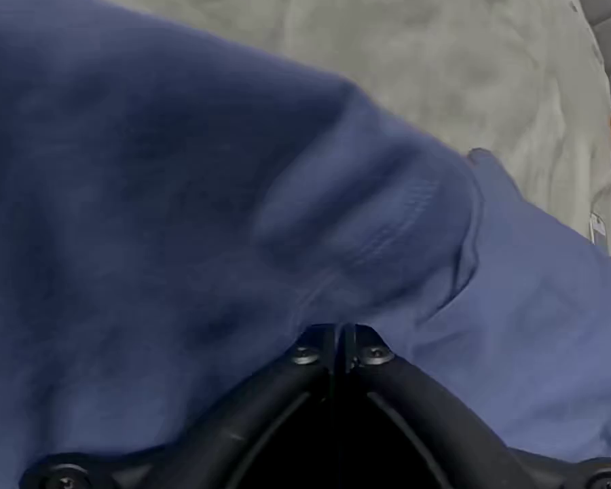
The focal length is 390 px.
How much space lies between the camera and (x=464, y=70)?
19.2 cm

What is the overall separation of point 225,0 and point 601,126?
63.3cm

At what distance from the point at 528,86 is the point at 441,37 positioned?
0.14m

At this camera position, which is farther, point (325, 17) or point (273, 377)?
point (325, 17)

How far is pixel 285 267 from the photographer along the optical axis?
11.3cm

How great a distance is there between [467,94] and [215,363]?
18.6cm

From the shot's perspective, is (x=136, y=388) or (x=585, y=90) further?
(x=585, y=90)

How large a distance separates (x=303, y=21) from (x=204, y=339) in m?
0.11

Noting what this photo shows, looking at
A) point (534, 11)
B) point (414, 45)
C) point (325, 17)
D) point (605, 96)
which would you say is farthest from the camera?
point (605, 96)

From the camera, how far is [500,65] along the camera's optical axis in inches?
9.03

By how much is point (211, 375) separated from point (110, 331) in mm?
27

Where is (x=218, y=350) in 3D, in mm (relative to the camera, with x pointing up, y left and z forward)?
(-28, 23, 99)

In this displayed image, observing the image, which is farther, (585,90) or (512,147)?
(585,90)

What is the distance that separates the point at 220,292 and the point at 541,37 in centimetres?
43.6

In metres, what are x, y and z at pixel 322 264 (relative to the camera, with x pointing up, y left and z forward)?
(-0.006, -0.005, 0.118)

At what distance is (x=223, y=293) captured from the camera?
0.10 m

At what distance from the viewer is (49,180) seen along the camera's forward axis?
2.99 inches

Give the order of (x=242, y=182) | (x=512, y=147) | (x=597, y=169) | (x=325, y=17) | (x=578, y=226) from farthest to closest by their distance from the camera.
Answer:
(x=597, y=169), (x=578, y=226), (x=512, y=147), (x=325, y=17), (x=242, y=182)

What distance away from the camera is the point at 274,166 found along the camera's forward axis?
0.11m

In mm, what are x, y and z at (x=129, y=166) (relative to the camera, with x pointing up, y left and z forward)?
(17, 44, 88)

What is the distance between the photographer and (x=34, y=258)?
0.08 m

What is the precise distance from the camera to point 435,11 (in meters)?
0.18

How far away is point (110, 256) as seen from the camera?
0.09m
